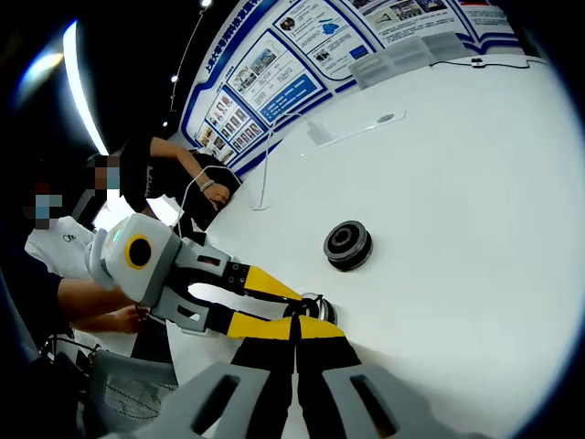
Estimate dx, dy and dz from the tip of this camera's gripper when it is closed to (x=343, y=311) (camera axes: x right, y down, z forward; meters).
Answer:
(0.032, 0.003, 0.010)

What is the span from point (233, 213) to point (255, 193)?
0.325ft

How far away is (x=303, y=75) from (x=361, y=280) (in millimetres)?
2329

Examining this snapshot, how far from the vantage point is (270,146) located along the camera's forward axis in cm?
288.2

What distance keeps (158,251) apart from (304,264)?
0.476 feet

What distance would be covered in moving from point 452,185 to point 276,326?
0.599 ft

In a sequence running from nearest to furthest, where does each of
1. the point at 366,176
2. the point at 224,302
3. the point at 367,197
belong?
the point at 367,197 < the point at 366,176 < the point at 224,302

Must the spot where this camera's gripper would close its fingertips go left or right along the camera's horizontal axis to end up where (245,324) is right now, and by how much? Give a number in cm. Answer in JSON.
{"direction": "left", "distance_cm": 4.1}

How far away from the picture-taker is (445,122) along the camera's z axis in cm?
18.9

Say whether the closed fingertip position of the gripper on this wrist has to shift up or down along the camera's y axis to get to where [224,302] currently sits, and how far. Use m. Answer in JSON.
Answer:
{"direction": "down", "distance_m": 0.051}

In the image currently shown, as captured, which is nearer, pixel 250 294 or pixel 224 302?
pixel 250 294

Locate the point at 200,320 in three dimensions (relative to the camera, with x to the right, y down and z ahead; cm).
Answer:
(-7.5, 7.4, 12.6)

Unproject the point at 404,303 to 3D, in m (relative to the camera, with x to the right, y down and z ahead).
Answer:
(0.072, 0.051, 0.107)

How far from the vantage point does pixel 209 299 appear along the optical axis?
0.979 feet

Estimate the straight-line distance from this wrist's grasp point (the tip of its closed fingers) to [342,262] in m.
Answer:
0.054

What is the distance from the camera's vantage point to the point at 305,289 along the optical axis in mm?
178

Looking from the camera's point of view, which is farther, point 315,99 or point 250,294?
point 315,99

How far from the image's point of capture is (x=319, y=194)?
0.289m

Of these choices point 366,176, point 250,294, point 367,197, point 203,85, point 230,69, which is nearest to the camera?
point 250,294

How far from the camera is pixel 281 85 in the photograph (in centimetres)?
190.5

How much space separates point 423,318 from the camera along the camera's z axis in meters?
0.090

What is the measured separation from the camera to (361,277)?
0.146m

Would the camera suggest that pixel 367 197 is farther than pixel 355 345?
Yes

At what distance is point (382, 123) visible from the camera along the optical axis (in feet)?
1.034

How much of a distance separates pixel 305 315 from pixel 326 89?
229.7 cm

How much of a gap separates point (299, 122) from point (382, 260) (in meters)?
2.577

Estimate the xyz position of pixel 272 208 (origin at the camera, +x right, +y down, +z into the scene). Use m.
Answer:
(-0.046, -0.035, 0.376)
